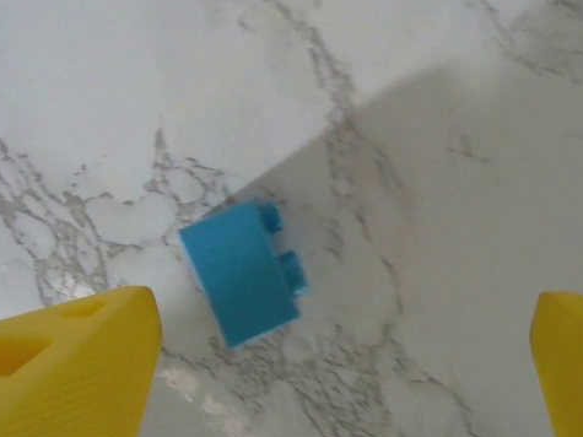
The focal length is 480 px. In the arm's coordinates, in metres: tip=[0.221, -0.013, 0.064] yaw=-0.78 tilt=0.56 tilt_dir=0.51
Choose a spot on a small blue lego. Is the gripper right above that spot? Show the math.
Small blue lego: pixel (244, 271)
Going straight down, the gripper lands at: (315, 263)
Error right in the image ≈ -0.021 m
Error up in the image ≈ 0.004 m
Image right, in the arm's axes = (cos(yaw), sin(yaw)) = (cos(-0.78), sin(-0.78)) = (0.711, -0.703)
Image up, in the arm's axes = (-sin(yaw), cos(yaw)) = (0.703, 0.711)
Move = error right × image right + error up × image up = -0.021 × (0.711, -0.703) + 0.004 × (0.703, 0.711) = (-0.012, 0.018) m
Goal = tip + move = (0.221, -0.013) + (-0.012, 0.018) = (0.209, 0.005) m
Length of the move = √((-0.012)² + 0.018²) = 0.022 m
Lined up (within 0.02 m)? 0.022 ≥ 0.02, so no
